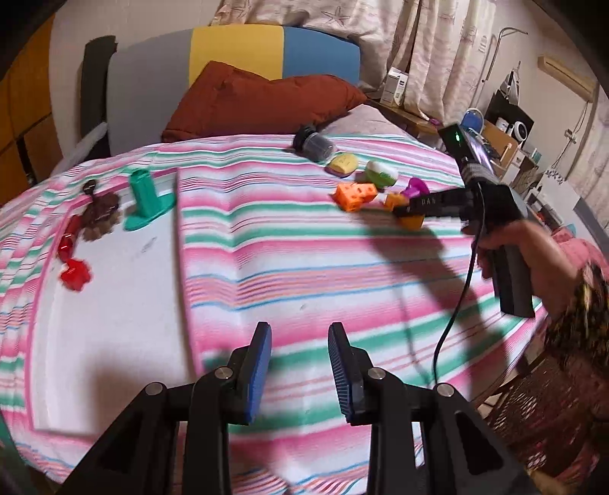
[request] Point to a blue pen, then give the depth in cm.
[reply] This photo doesn't show any blue pen.
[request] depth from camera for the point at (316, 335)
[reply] About 18.2 cm
